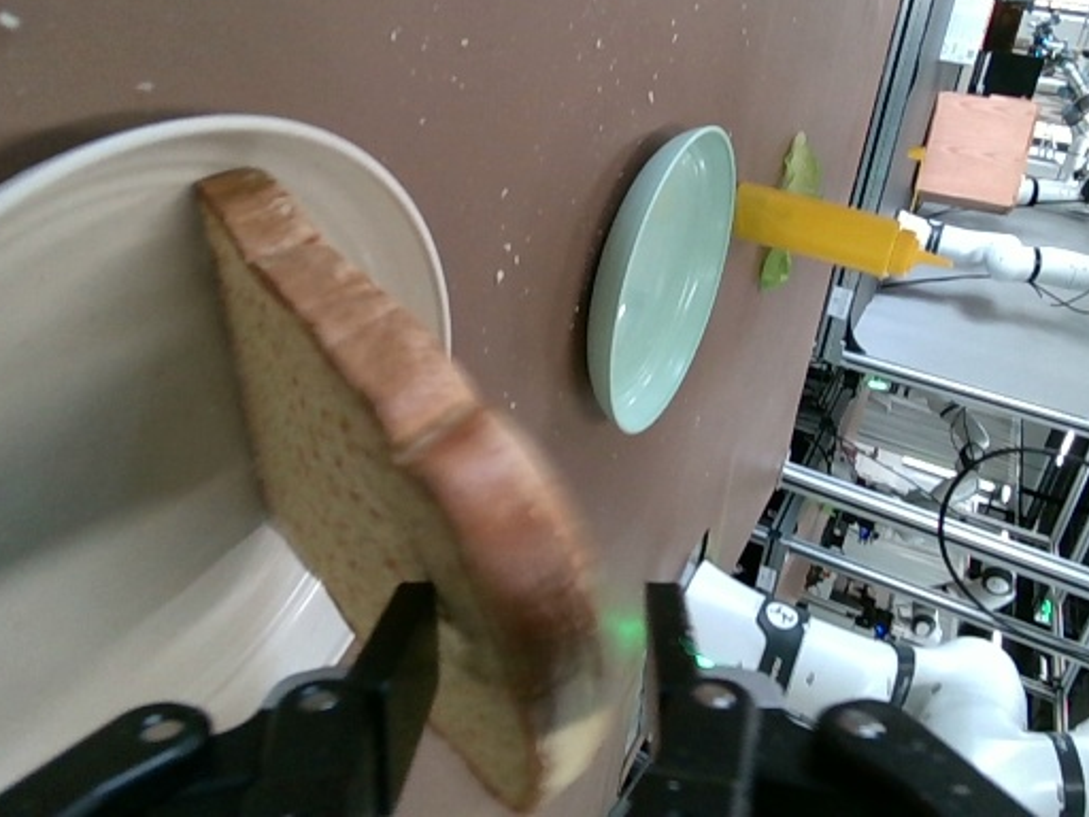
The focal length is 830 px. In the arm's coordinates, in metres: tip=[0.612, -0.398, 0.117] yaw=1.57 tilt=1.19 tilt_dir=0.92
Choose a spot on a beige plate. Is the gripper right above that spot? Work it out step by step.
Beige plate: at (101, 571)
Going straight down, the gripper lands at: (377, 552)
Error right in the picture ≈ -0.024 m
Error up in the picture ≈ -0.026 m
Picture right, in the arm's axes = (cos(yaw), sin(yaw)) = (cos(1.57), sin(1.57)) = (0.001, 1.000)
Picture up, in the arm's axes = (-sin(yaw), cos(yaw)) = (-1.000, 0.001)
Move = error right × picture right + error up × picture up = -0.024 × (0.001, 1.000) + (-0.026) × (-1.000, 0.001) = (0.026, -0.024) m
New position = tip + move = (0.612, -0.398) + (0.026, -0.024) = (0.638, -0.422) m
Distance to move = √(0.026² + (-0.024)²) = 0.035 m
Lined up (within 0.02 m)? 0.035 ≥ 0.02, so no
